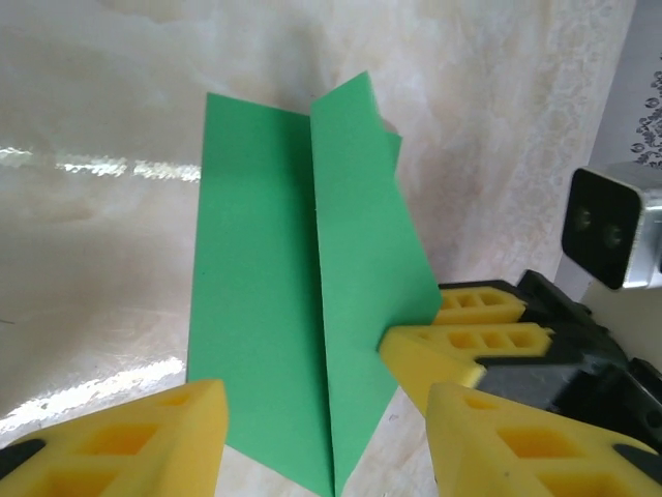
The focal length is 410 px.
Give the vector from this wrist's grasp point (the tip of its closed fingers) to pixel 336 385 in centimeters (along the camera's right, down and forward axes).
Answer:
(0.4, 1.8, 6.5)

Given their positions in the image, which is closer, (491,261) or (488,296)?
(488,296)

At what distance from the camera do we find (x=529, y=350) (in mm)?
132

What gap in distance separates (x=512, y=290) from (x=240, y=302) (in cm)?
11.2

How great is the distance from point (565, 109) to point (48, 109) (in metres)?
0.42

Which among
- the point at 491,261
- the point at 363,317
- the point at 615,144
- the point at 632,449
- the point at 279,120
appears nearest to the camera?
the point at 632,449

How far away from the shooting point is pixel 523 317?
0.15 m

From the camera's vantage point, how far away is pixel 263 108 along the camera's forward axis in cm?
11.6

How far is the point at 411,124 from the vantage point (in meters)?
0.18

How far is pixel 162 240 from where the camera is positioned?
10.5 centimetres

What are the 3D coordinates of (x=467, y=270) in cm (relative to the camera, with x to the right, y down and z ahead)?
(10.1, 1.3, 28.7)

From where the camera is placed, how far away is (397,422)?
26.4cm

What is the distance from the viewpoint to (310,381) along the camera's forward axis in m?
0.17

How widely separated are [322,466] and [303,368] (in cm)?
6.1

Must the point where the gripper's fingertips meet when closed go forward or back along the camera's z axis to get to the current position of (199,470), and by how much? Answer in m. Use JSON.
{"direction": "back", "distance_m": 0.018}

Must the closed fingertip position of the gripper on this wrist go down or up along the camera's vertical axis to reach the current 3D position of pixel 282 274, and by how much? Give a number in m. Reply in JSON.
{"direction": "up", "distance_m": 0.026}

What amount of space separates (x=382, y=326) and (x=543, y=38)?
0.26 metres

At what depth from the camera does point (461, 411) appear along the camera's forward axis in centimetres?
7.5

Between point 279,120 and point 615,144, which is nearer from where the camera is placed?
point 279,120

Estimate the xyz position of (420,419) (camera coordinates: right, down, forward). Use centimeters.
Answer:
(7.0, 12.3, 29.7)

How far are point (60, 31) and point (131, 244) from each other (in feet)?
0.15

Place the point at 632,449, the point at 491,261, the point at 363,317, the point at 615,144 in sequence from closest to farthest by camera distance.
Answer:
the point at 632,449 < the point at 363,317 < the point at 491,261 < the point at 615,144

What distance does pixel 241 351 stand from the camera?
0.443 feet

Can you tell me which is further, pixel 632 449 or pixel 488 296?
pixel 488 296

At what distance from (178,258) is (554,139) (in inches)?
15.01

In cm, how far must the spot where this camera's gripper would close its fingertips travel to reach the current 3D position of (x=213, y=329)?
4.8

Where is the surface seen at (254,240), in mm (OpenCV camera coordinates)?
(-22, -4, 127)
